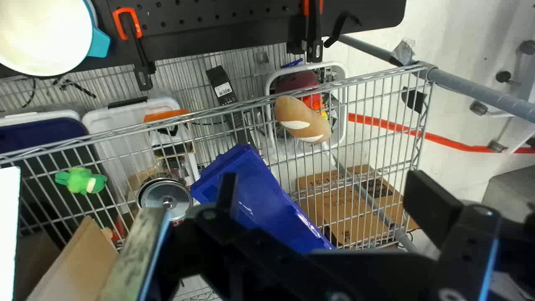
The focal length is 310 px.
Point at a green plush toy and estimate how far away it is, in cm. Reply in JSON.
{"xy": [82, 182], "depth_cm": 53.0}
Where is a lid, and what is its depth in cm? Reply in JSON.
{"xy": [164, 193], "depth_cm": 58.5}
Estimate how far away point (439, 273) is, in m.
0.076
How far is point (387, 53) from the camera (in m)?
0.704
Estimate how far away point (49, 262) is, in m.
0.572
